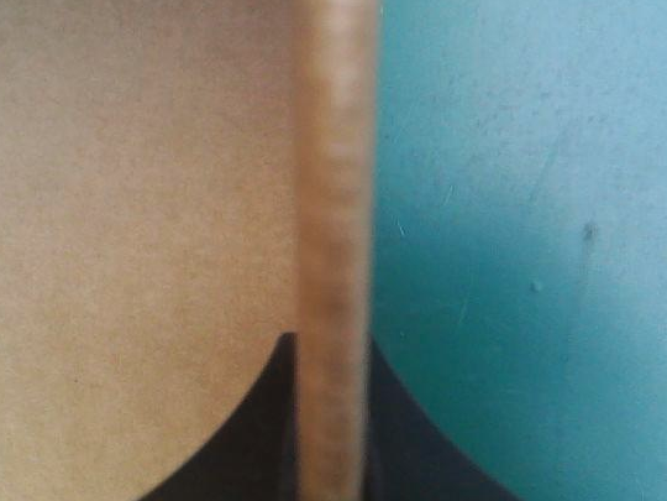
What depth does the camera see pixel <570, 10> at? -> ~32 cm
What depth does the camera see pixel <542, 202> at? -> ~32 cm
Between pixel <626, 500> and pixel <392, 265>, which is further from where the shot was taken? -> pixel <392, 265>
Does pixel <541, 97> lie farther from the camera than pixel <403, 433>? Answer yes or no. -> yes
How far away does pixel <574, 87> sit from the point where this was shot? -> ~32 cm
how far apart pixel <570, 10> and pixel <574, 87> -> ~4 cm
